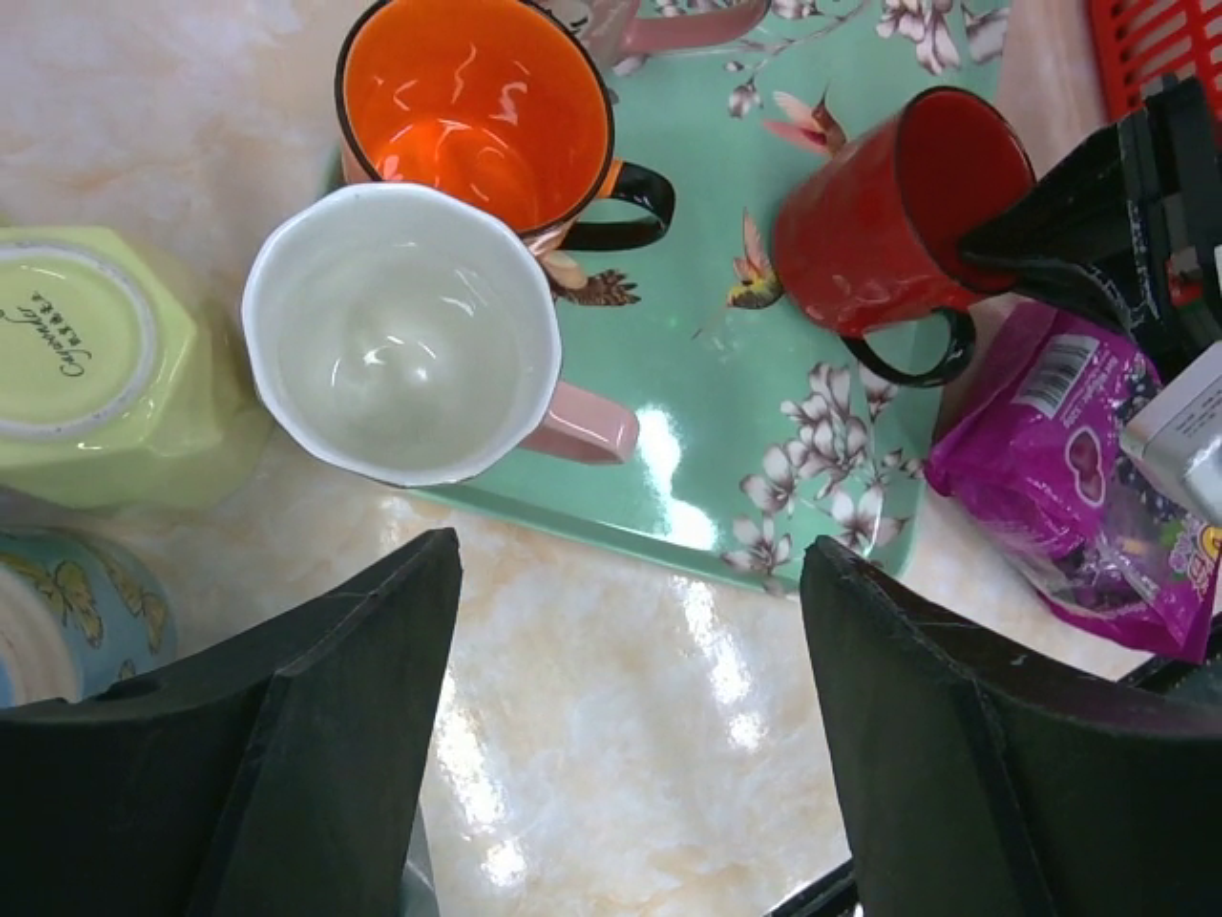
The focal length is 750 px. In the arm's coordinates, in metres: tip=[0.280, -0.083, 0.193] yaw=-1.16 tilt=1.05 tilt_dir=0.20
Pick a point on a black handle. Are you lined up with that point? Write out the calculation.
Black handle: pixel (638, 186)
Spot straight below the gripper: (488, 563)
Gap right in the picture ≈ 0.038 m
Gap up in the picture ≈ 0.134 m
Picture right, in the arm's axes = (cos(yaw), sin(yaw)) = (cos(-1.16), sin(-1.16)) = (0.399, -0.917)
Picture up, in the arm's axes = (-sin(yaw), cos(yaw)) = (0.917, 0.399)
Move = gap right × picture right + gap up × picture up = 0.038 × (0.399, -0.917) + 0.134 × (0.917, 0.399) = (0.138, 0.019) m
Target = tip + move = (0.280, -0.083) + (0.138, 0.019) = (0.418, -0.064) m
Length of the move = √(0.138² + 0.019²) = 0.139 m
Lined up (within 0.02 m)? 0.139 ≥ 0.02, so no
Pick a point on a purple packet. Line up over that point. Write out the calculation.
Purple packet: pixel (1033, 463)
Spot straight below the gripper: (488, 563)
Gap right in the picture ≈ 0.240 m
Gap up in the picture ≈ 0.045 m
Picture right, in the arm's axes = (cos(yaw), sin(yaw)) = (cos(-1.16), sin(-1.16)) = (0.399, -0.917)
Picture up, in the arm's axes = (-sin(yaw), cos(yaw)) = (0.917, 0.399)
Move = gap right × picture right + gap up × picture up = 0.240 × (0.399, -0.917) + 0.045 × (0.917, 0.399) = (0.137, -0.202) m
Target = tip + move = (0.280, -0.083) + (0.137, -0.202) = (0.417, -0.285) m
Length of the move = √(0.137² + (-0.202)²) = 0.244 m
Already lined up (within 0.02 m)? 0.244 ≥ 0.02, so no
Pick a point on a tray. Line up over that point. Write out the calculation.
Tray: pixel (774, 447)
Spot straight below the gripper: (488, 563)
Gap right in the picture ≈ 0.137 m
Gap up in the picture ≈ 0.056 m
Picture right, in the arm's axes = (cos(yaw), sin(yaw)) = (cos(-1.16), sin(-1.16)) = (0.399, -0.917)
Picture up, in the arm's axes = (-sin(yaw), cos(yaw)) = (0.917, 0.399)
Move = gap right × picture right + gap up × picture up = 0.137 × (0.399, -0.917) + 0.056 × (0.917, 0.399) = (0.106, -0.103) m
Target = tip + move = (0.280, -0.083) + (0.106, -0.103) = (0.386, -0.186) m
Length of the move = √(0.106² + (-0.103)²) = 0.148 m
Already lined up (within 0.02 m)? 0.148 ≥ 0.02, so no
